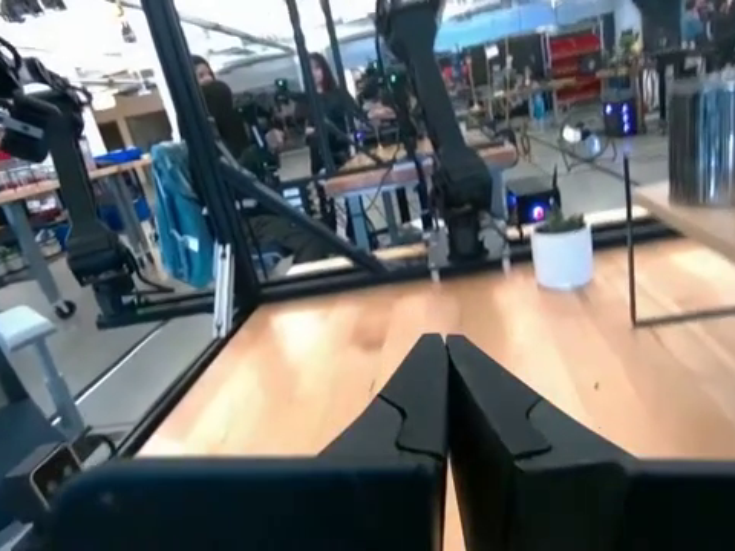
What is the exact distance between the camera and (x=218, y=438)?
489 millimetres

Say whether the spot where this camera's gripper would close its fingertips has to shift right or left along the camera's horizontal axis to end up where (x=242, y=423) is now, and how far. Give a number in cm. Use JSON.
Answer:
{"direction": "left", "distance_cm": 14.2}

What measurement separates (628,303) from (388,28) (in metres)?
0.506

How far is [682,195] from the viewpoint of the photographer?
372 mm

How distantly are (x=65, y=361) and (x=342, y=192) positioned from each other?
88.65 inches

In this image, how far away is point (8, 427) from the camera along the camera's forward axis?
1.232 metres

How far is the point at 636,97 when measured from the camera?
4.813 metres

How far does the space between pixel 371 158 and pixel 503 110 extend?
303.4cm

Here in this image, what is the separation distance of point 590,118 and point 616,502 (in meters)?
5.583

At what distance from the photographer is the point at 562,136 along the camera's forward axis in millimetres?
4872

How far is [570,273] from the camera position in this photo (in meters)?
0.610

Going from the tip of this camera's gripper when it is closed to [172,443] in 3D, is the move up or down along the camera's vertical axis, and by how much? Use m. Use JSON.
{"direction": "down", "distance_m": 0.147}

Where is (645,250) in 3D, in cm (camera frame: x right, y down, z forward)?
(39.4, -3.6, 67.5)

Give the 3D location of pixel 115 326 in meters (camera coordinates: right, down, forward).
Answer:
(-0.426, 0.087, 0.871)

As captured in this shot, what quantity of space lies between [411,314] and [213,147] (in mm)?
388

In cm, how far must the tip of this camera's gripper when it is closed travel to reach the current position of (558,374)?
38.9

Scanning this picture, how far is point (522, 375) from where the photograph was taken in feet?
1.528

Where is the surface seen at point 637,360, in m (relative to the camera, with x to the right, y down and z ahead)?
(0.251, 0.079, 0.443)

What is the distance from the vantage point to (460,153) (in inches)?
28.29

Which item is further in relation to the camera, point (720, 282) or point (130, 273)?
point (130, 273)

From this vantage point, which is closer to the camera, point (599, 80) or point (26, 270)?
point (26, 270)

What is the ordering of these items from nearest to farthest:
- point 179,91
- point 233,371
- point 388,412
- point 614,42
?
point 388,412 < point 233,371 < point 179,91 < point 614,42

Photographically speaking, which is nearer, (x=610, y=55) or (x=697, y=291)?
(x=697, y=291)

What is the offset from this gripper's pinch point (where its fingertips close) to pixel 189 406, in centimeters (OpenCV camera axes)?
(-21.4, 12.7, 45.4)

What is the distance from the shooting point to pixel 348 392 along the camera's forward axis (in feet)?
1.684

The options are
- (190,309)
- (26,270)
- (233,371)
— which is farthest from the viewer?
(26,270)

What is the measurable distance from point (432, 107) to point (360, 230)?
1381 millimetres
